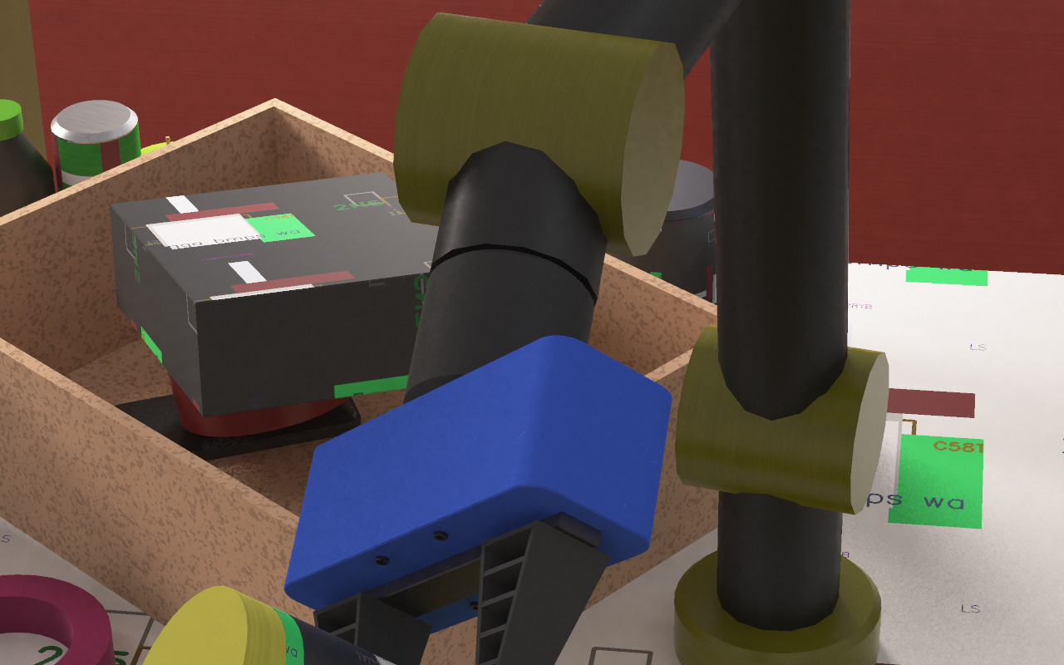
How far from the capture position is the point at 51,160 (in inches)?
90.26

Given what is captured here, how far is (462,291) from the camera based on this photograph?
3.361 ft

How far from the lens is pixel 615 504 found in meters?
0.95

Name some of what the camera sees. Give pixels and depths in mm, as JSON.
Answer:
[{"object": "box", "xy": [275, 289], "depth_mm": 1483}]

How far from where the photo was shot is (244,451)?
167.4cm

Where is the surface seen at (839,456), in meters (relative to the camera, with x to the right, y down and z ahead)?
(0.149, 0.060, 1.393)

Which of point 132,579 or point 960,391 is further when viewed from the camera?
point 960,391

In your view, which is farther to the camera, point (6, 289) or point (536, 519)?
point (6, 289)

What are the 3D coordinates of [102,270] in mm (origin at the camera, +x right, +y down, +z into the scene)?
(-260, -37, 1746)

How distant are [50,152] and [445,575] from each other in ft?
4.47

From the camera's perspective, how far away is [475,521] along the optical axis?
3.165 feet

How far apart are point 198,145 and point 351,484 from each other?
2.522 feet

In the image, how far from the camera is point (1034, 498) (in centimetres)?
162.9

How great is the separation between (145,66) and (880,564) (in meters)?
0.89

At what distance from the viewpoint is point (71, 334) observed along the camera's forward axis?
1.75 m

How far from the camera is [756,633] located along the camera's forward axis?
146.9 centimetres

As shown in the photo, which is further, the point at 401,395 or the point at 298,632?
the point at 401,395

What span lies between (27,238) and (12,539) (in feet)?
0.62
